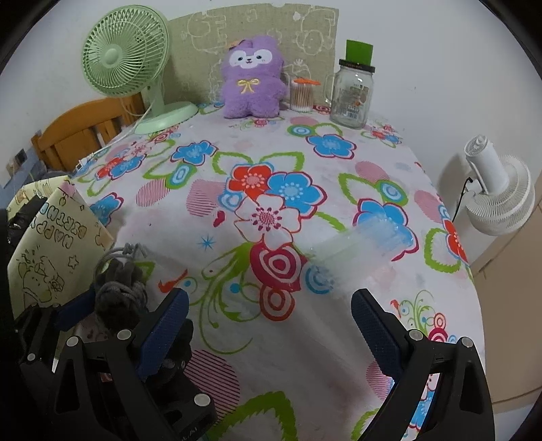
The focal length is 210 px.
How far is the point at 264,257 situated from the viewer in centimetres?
17.9

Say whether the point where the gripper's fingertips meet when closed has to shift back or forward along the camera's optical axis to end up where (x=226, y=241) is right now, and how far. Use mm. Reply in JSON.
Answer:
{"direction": "forward", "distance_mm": 60}

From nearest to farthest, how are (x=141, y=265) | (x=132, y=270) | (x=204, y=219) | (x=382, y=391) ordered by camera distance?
(x=382, y=391) → (x=132, y=270) → (x=141, y=265) → (x=204, y=219)

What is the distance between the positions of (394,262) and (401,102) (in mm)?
488

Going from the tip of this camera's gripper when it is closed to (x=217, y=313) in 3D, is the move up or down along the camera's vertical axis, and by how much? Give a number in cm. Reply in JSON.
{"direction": "down", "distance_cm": 2.5}

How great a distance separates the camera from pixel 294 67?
0.389m

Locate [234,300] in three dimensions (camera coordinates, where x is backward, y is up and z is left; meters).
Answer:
(-0.155, -0.052, 0.027)

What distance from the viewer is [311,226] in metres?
0.201

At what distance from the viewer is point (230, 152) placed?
290 mm

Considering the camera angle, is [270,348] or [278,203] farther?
[278,203]

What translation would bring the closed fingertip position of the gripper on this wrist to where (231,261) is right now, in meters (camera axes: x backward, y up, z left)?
(-0.047, 0.012, 0.034)

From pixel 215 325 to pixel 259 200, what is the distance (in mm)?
135

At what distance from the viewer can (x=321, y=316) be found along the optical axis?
0.145m

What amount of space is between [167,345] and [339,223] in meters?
0.181

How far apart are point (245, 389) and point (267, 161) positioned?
259 millimetres

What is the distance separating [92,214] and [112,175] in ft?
0.597

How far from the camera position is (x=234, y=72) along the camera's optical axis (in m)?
0.329

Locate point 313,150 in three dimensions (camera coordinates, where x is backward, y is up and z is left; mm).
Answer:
(-293, 123, -66)

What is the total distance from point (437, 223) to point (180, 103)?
60.2 centimetres

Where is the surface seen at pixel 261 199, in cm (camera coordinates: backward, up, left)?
(-22.5, 3.6, 0.8)

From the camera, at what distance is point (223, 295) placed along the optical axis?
15.7 cm

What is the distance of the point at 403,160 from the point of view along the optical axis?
0.964 ft

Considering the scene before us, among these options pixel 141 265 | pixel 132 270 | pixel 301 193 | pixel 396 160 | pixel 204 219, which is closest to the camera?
pixel 132 270

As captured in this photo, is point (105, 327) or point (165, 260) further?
point (165, 260)

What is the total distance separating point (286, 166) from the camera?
26.4 centimetres

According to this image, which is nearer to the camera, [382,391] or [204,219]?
[382,391]

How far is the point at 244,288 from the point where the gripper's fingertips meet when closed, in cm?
3.9
